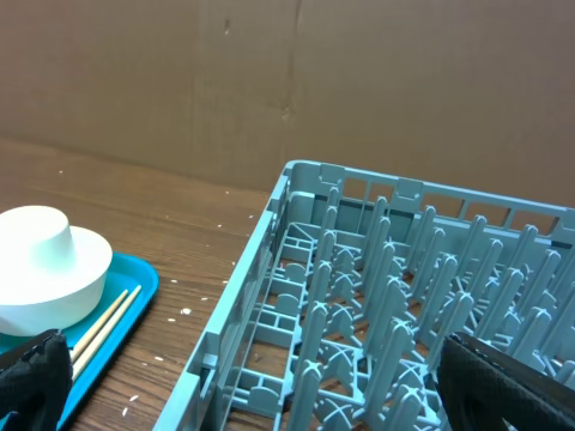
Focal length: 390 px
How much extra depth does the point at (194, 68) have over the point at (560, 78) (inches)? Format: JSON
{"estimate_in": 3.3}
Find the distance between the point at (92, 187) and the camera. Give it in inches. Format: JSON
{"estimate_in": 22.3}
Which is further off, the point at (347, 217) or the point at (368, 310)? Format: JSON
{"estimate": "point at (347, 217)"}
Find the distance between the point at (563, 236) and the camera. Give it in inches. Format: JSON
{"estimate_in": 18.6}
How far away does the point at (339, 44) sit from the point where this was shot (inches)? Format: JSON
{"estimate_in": 21.0}
